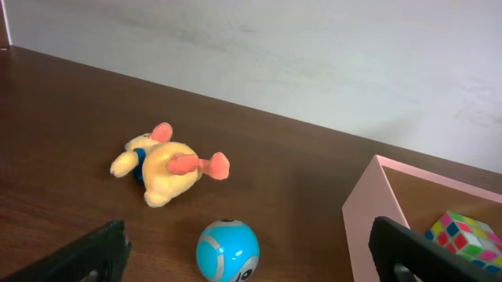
To point the jaws dead-on at the cube at (x=464, y=235), how much should they move horizontally and vertically in the tool frame?

right 10.3 in and down 6.6 in

Looking at the image, does the blue ball at (x=227, y=245) sit to the right of the end effector? (yes/no)

no

Looking at this frame, how far are the fingertips from the yellow plush toy at (x=165, y=164)?

8.0 in

